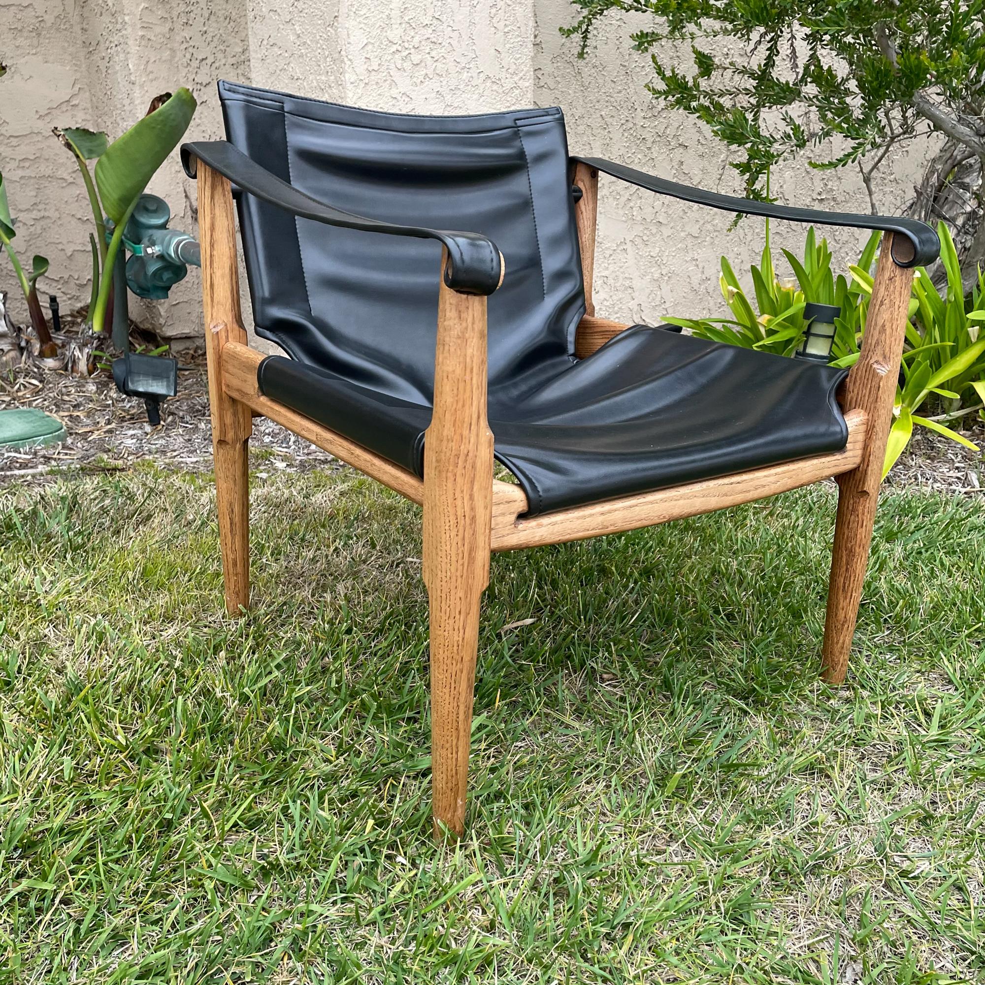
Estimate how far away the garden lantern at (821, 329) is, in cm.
244.3
